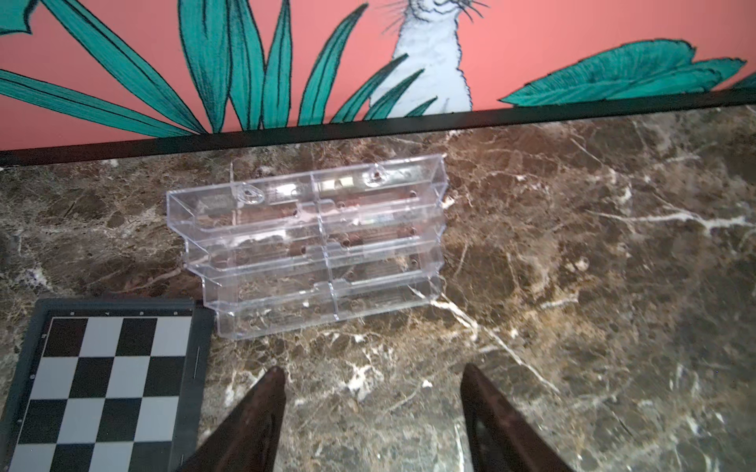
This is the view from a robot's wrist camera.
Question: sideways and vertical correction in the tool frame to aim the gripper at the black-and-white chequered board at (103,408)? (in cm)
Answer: 20.0 cm to the left; 11.8 cm down.

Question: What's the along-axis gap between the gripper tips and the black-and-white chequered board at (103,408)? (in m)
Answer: 0.063 m.

